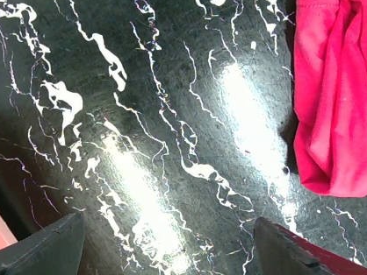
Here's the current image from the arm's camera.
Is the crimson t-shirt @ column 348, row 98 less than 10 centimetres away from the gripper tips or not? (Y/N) N
